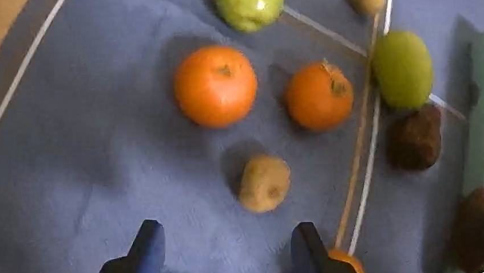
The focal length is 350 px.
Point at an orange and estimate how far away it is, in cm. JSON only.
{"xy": [217, 81], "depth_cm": 16.2}
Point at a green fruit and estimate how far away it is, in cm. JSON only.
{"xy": [401, 62], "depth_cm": 19.3}
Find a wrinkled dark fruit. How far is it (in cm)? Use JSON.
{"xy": [413, 137], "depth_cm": 19.1}
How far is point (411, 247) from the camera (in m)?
0.20
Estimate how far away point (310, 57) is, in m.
0.21
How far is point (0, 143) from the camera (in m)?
0.16
